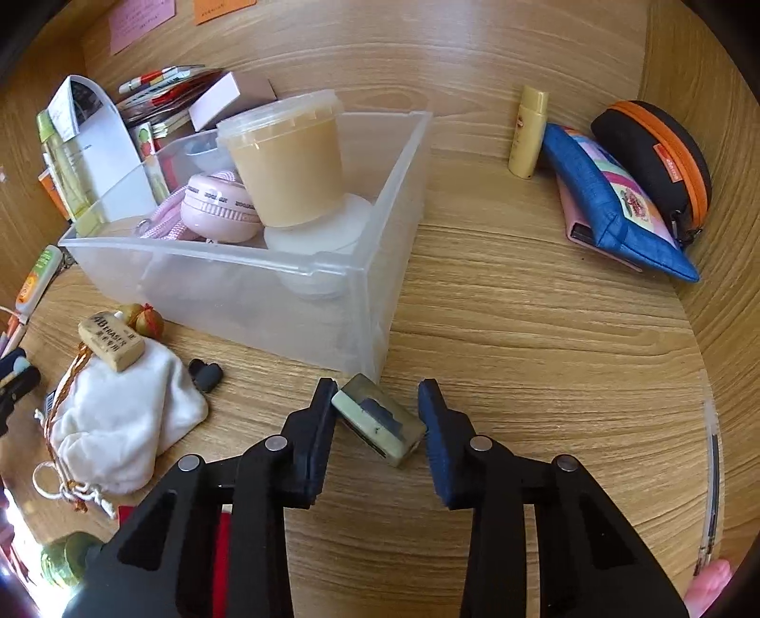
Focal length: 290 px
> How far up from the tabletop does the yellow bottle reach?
Approx. 10cm
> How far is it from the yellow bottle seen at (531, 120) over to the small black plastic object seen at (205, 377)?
Approx. 33cm
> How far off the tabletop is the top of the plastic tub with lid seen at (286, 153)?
Approx. 10cm
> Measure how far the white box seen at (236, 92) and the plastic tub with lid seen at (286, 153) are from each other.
Approx. 19cm
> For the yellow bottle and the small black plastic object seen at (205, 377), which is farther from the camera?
The yellow bottle
